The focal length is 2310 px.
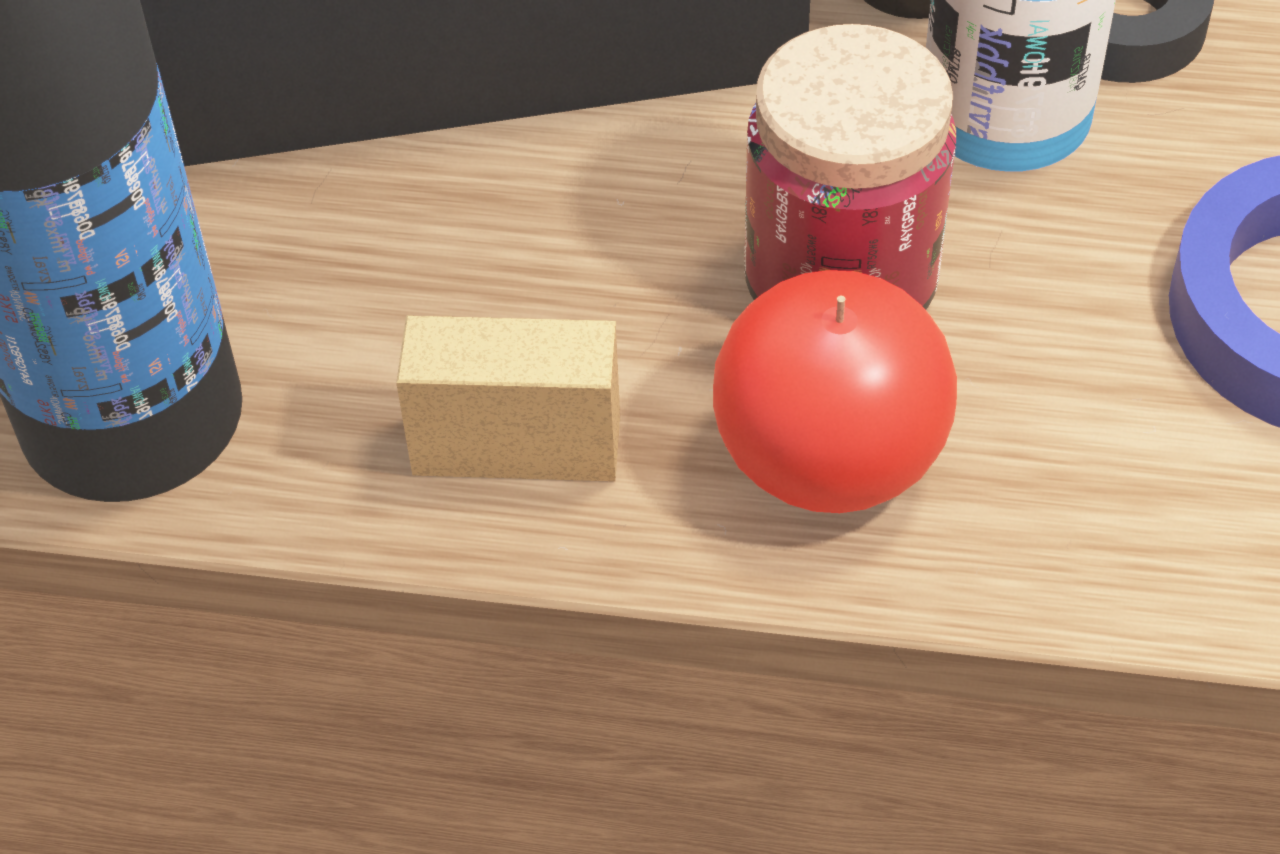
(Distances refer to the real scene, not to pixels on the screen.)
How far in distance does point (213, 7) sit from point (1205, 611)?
0.388 metres

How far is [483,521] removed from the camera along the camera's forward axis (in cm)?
75.1

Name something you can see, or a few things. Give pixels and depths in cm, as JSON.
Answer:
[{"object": "jar", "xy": [849, 161], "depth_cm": 71.7}]

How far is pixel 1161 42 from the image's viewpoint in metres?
0.849

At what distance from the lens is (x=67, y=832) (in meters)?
1.585

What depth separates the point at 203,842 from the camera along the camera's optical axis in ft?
5.176

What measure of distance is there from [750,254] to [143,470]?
214 mm

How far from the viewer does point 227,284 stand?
0.814 m

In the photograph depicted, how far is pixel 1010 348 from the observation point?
78.9cm

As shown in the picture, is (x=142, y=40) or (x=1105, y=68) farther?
(x=1105, y=68)

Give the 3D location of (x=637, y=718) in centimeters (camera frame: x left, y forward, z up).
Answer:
(0.2, 162.8, -20.6)

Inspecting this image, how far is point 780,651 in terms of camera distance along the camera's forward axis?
733mm

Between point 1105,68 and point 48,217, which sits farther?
point 1105,68

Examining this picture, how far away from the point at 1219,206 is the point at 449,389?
276 mm

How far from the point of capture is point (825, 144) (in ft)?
2.359

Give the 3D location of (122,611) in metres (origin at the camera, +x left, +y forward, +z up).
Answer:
(0.380, 1.691, -0.135)

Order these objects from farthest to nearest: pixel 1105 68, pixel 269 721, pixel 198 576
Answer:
1. pixel 269 721
2. pixel 1105 68
3. pixel 198 576

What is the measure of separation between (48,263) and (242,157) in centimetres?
19.6
